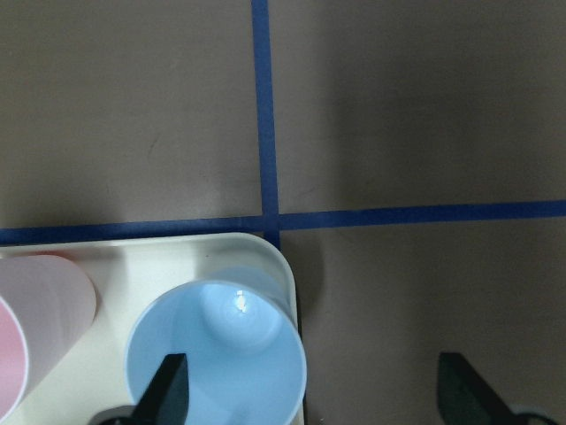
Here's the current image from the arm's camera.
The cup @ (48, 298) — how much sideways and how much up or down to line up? Aiming the tool tip at the cup @ (48, 298) without moving forward requires 0.128m to the left and 0.012m up.
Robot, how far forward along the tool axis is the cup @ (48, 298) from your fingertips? Moving straight along its axis, the tool tip reaches the level of the cup @ (48, 298) after 0.040m.
